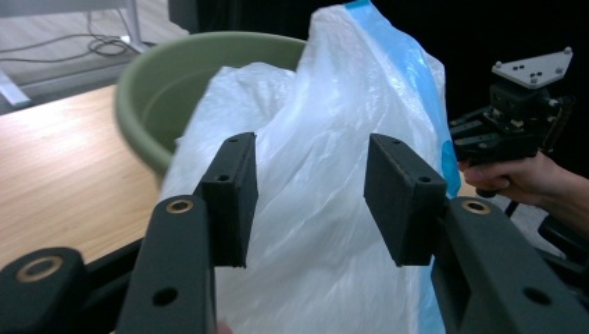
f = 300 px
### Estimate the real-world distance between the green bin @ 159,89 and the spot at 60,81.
roughly 1760 mm

